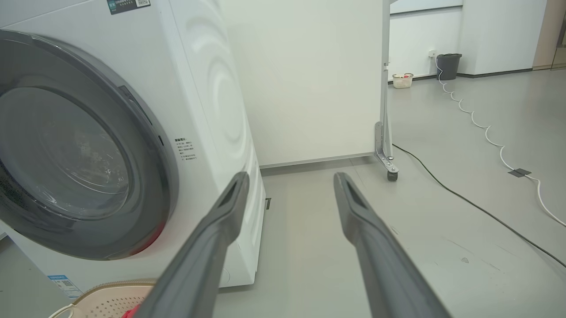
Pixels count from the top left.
From where this photo was taken, how far away is the surface at <259, 240>? No need to be exact. Tell me briefly. -> 30 inches.
From where this photo was taken, how far away is the surface at <98, 126>? No need to be exact. Tell me briefly. -> 16 inches.
From where this photo was taken, how far away is the surface at <127, 177>? No need to be exact. Tell me briefly. -> 18 inches.
From where this photo was taken, how far away is the surface at <189, 156>? No need to be exact. Tell me briefly. -> 17 inches.
